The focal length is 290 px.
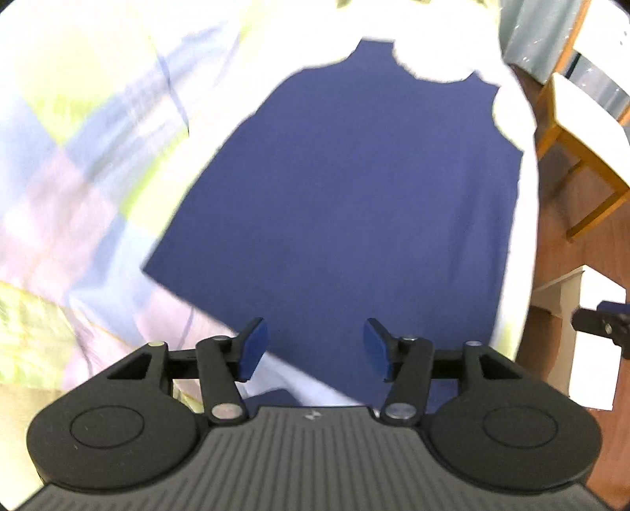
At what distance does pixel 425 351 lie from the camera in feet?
0.283

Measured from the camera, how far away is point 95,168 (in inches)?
15.24

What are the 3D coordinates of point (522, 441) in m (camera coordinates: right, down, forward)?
(0.044, 0.040, 0.041)

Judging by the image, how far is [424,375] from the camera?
0.073 m

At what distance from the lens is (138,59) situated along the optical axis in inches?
13.98

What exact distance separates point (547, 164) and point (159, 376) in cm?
163.8

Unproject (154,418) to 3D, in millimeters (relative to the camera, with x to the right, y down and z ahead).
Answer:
(-37, 37, 52)

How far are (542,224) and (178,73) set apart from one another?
4.385 ft

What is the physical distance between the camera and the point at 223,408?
0.060 meters

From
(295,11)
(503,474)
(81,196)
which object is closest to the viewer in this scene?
(503,474)

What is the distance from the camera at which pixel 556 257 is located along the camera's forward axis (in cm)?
89.2

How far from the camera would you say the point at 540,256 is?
901 millimetres

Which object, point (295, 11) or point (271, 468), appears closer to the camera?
point (271, 468)

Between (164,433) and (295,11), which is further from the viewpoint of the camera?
(295,11)

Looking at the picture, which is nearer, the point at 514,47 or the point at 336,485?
the point at 336,485

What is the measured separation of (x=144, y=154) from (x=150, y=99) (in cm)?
11.2

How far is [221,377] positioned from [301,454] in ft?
0.116

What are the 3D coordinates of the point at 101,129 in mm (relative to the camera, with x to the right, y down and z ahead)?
(-361, -214, 361)

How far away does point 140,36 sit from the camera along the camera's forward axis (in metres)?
0.330

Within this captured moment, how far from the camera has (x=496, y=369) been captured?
0.243 feet

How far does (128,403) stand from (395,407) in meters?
0.065

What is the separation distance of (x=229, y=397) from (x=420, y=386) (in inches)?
1.95

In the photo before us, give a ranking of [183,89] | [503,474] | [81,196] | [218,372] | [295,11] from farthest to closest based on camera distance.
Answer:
[295,11], [183,89], [81,196], [218,372], [503,474]
